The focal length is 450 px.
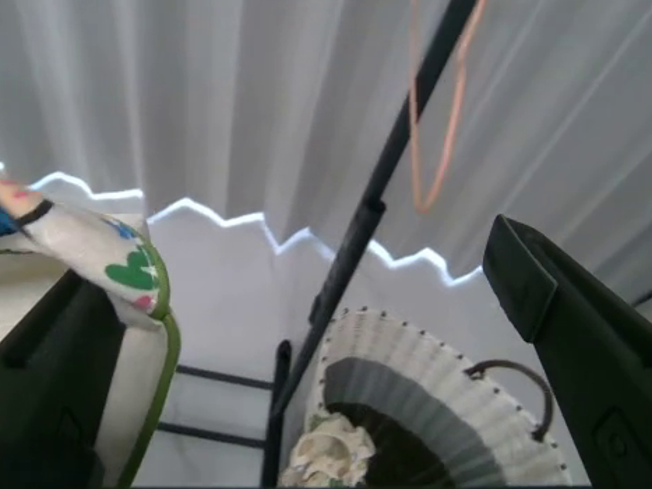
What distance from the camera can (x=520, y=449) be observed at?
2.593 feet

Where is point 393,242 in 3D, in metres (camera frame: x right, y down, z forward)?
(0.204, -0.008, 1.455)

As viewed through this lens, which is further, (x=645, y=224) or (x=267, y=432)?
(x=645, y=224)

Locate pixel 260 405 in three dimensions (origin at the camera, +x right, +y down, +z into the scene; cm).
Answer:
(-16.1, 38.9, 108.7)

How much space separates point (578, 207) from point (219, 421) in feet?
3.58

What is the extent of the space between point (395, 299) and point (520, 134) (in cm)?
56.5

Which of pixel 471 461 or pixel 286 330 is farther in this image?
pixel 286 330

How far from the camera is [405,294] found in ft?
4.66

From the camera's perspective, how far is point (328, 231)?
4.599ft

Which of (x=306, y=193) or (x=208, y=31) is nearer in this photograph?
(x=208, y=31)

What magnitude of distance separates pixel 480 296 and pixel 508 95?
2.212 feet

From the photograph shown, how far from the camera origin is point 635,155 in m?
1.15

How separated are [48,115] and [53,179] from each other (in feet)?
0.78

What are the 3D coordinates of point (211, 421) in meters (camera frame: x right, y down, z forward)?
(-0.268, 0.410, 1.035)

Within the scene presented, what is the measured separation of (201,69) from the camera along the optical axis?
3.420 ft

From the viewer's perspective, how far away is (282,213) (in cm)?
133.9

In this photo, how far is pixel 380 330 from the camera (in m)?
0.84

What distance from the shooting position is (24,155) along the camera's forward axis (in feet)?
4.08

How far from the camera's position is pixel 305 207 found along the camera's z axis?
4.379 feet

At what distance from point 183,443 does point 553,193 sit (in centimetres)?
112.3

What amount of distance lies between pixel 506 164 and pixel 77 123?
114.1cm
